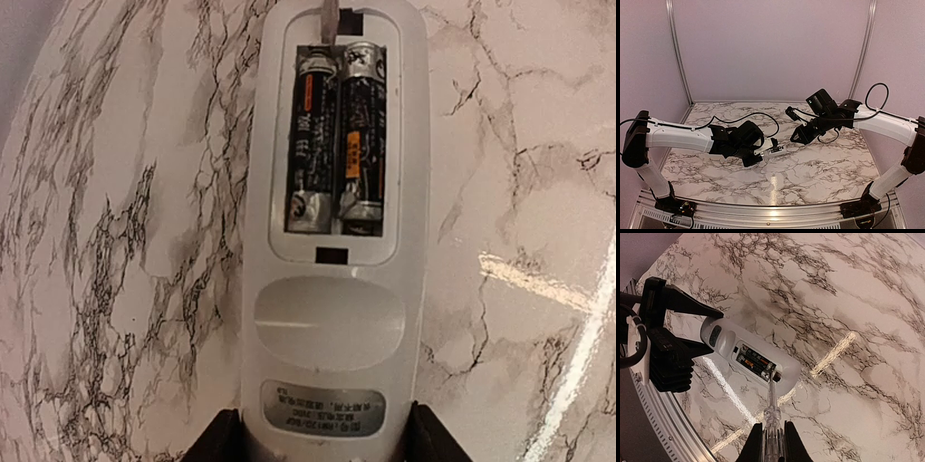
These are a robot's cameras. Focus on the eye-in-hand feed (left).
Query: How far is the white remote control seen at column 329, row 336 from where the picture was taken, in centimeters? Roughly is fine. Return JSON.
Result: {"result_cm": 8}
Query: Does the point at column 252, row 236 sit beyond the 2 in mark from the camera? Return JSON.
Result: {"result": true}
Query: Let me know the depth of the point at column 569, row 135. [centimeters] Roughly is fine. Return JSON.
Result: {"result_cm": 15}
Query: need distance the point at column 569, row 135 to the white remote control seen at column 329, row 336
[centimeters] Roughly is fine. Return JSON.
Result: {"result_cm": 16}
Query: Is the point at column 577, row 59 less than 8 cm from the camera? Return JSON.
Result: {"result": false}
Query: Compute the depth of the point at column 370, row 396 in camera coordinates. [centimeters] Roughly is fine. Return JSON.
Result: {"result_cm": 8}
